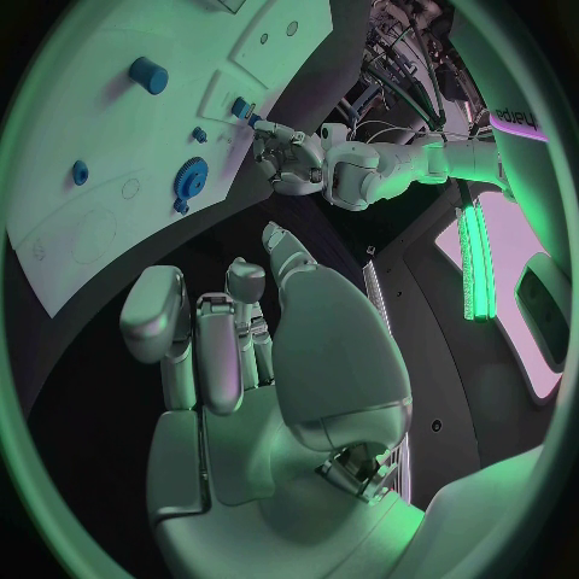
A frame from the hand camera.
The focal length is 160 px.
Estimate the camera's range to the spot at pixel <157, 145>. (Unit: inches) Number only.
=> 4.7
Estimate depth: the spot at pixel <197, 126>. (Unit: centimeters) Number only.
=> 15.0
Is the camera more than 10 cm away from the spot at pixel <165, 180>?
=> yes
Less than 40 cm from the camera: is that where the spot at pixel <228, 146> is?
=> yes
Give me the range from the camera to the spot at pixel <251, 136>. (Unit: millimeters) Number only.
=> 273
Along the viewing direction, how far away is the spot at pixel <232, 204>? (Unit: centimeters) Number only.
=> 46.7
